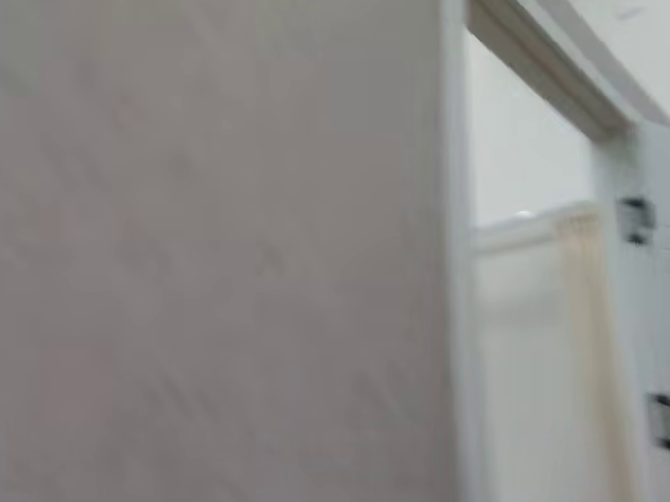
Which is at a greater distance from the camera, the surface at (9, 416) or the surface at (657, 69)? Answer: The surface at (657, 69).
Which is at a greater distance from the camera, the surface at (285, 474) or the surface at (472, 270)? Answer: The surface at (472, 270).
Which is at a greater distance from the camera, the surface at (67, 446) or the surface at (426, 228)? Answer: The surface at (426, 228).
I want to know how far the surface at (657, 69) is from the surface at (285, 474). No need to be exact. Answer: 307 centimeters.
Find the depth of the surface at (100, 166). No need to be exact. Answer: 59 centimeters.
